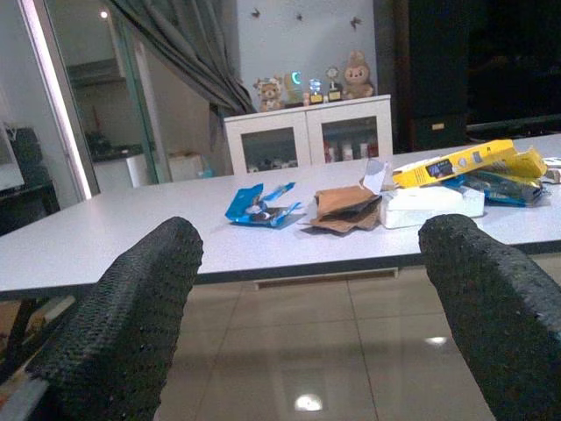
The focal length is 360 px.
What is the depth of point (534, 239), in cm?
41.9
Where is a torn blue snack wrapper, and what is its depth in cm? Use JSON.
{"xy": [248, 210], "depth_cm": 64.4}
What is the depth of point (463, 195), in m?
0.526
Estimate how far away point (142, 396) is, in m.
0.066
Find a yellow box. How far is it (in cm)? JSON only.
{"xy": [429, 171], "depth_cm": 57.6}
